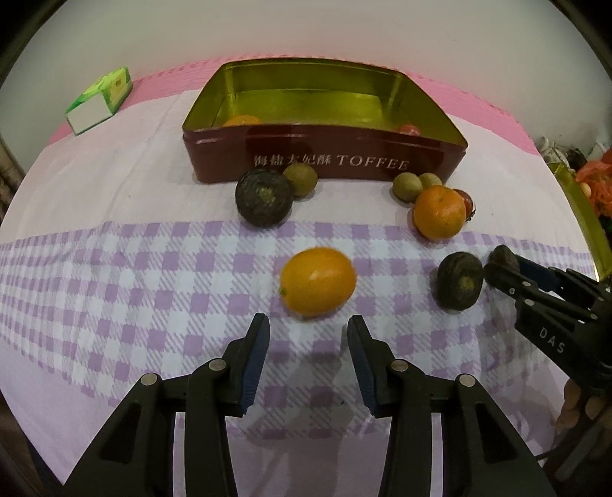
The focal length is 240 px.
How far does the camera sit from pixel <454, 101>?
(A) 0.310 m
(B) 0.095 m
(C) 0.141 m
(D) 0.209 m
Answer: (A)
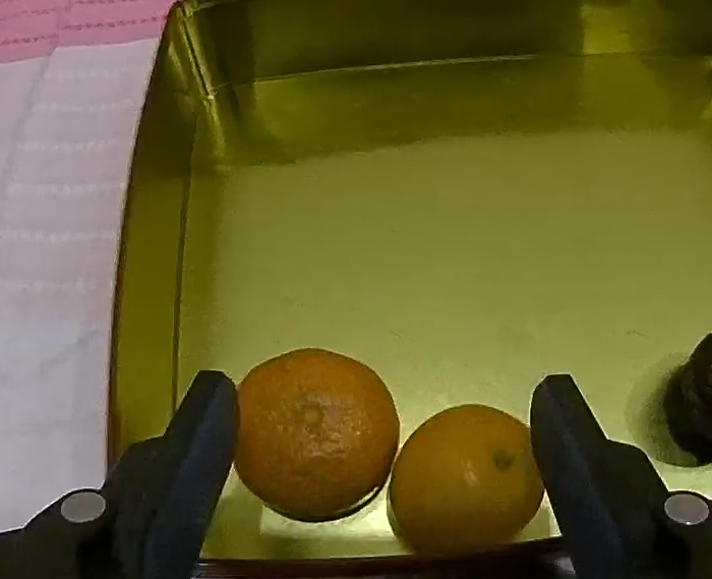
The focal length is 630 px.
How far does the camera sit from the gold square tray at <480, 10>?
(A) 0.206 m
(B) 0.405 m
(C) 0.797 m
(D) 1.566 m
Answer: (A)
